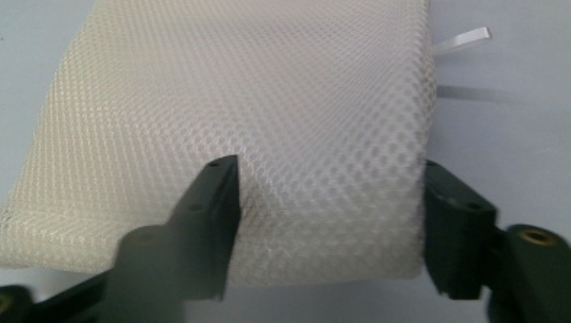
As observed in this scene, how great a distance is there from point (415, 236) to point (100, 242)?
0.374 ft

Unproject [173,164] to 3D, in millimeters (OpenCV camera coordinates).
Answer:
(-51, 1, 143)

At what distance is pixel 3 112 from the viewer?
256mm

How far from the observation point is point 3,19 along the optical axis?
0.329m

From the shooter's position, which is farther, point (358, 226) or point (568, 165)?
point (568, 165)

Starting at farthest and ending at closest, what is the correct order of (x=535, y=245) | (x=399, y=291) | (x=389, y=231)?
(x=399, y=291) → (x=389, y=231) → (x=535, y=245)

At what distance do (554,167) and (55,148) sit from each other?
0.857 feet

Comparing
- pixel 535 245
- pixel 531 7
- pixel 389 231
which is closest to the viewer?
pixel 535 245

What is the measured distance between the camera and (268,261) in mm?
98

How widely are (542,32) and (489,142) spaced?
0.320 feet

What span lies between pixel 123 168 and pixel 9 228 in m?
0.052

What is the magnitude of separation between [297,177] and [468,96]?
0.137 meters

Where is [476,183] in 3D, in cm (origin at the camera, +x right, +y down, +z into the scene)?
(9.9, 1.1, 16.2)

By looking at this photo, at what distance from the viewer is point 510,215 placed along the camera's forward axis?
0.496 ft

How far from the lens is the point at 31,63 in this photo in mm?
283

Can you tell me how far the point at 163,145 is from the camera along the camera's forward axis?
6.00 inches

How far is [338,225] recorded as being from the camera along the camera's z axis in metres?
0.094

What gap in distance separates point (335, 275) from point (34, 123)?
264mm

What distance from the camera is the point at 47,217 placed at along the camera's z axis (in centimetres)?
14.0

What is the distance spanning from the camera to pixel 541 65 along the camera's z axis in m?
0.189

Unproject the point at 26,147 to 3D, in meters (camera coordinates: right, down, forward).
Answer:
(-0.189, -0.011, 0.232)

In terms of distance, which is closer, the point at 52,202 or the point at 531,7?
the point at 52,202

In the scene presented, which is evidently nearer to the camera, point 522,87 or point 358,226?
point 358,226
